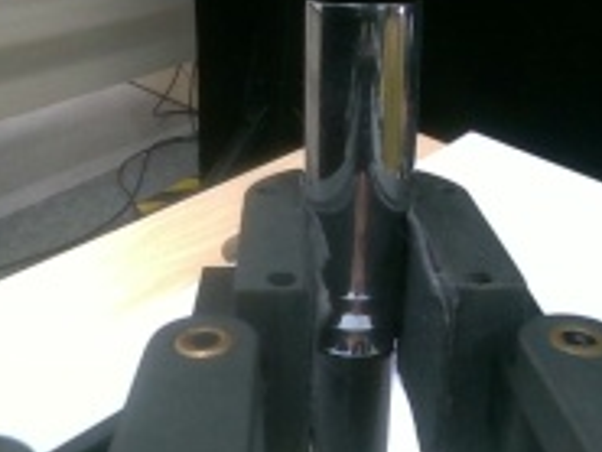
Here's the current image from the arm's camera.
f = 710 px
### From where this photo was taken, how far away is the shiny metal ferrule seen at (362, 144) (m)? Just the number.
0.086

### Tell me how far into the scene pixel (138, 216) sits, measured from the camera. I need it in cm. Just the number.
171.7

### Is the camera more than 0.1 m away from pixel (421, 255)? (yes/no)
no

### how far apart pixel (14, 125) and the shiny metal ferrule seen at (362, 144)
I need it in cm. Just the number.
192.5

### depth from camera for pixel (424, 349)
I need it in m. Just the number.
0.084

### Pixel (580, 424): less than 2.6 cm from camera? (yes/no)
no

